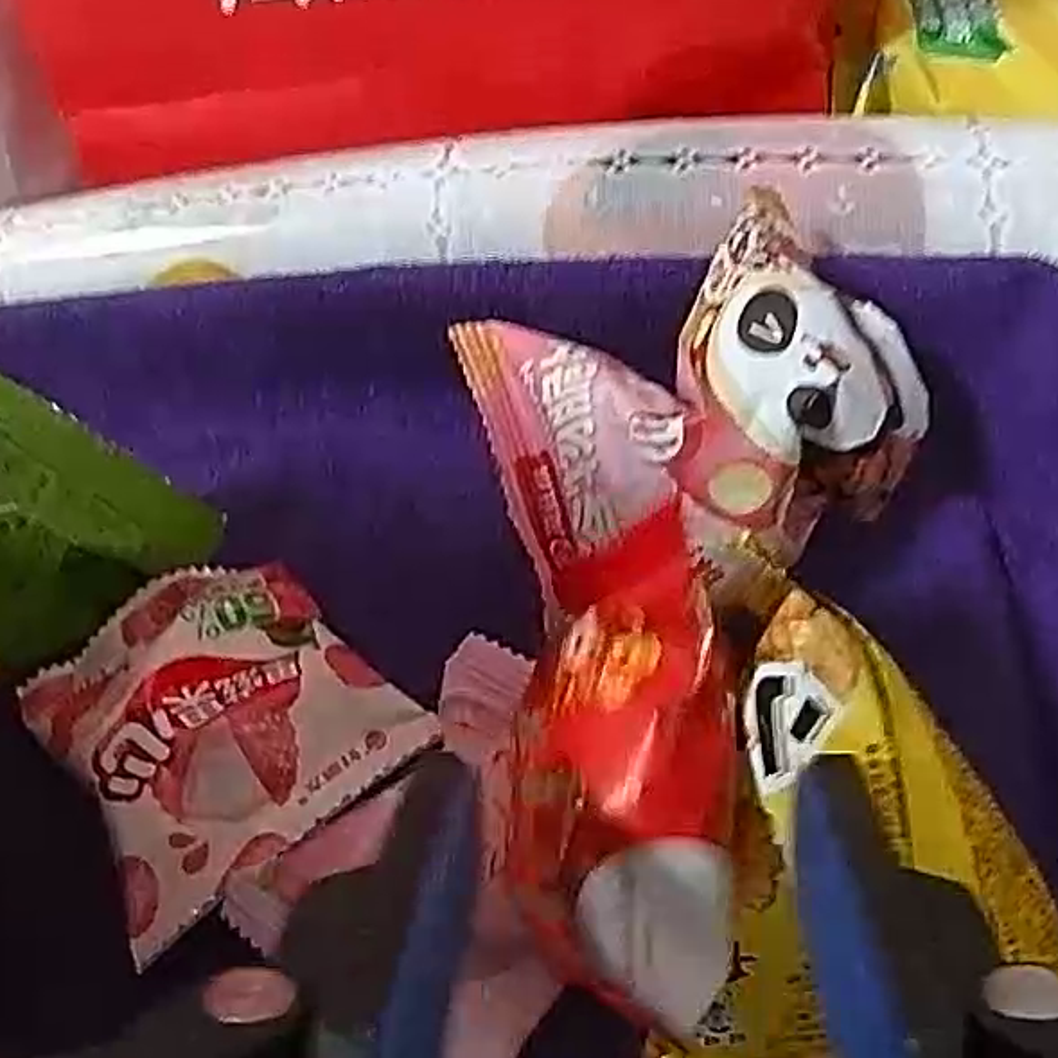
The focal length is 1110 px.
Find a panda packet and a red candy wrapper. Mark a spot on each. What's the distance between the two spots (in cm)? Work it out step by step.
Panda packet: at (789, 412), depth: about 17.5 cm
Red candy wrapper: at (220, 719), depth: about 18.1 cm
Difference in the image plane: about 11.0 cm
Depth difference = 18.1 - 17.5 = 0.6 cm
Straight-line distance = sqrt(difference in the image plane^2 + depth difference^2) = sqrt(11.0^2 + 0.6^2) = 11.0 cm
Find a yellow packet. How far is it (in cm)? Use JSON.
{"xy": [828, 687], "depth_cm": 13.3}
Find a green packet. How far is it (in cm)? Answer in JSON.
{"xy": [70, 525], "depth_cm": 19.4}
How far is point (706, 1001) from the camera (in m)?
0.12
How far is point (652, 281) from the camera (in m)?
0.23
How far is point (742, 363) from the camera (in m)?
0.18
